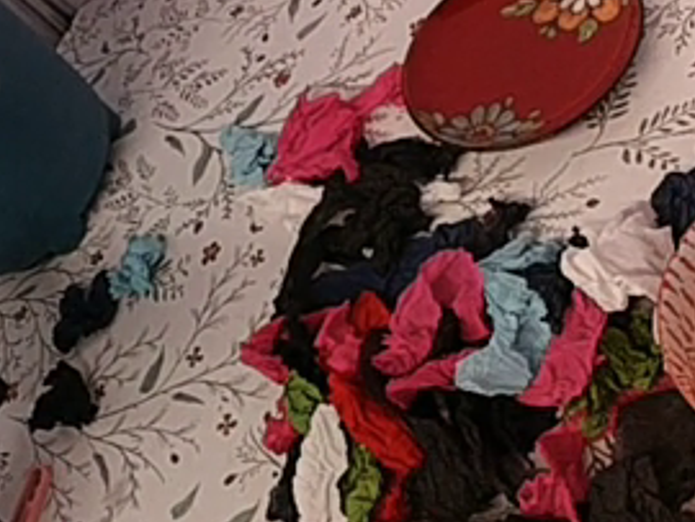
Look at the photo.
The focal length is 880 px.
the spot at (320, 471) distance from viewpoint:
413 millimeters.
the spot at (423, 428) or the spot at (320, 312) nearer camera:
The spot at (423, 428).
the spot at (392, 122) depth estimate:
561 millimeters.
